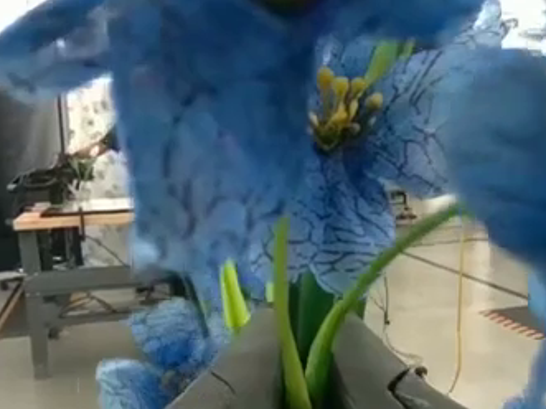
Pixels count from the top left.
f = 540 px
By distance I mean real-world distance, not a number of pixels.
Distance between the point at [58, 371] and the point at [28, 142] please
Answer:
198 cm
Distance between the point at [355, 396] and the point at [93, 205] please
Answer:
285 cm
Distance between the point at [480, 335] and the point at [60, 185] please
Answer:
257 cm
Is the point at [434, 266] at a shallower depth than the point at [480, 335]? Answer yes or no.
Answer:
No
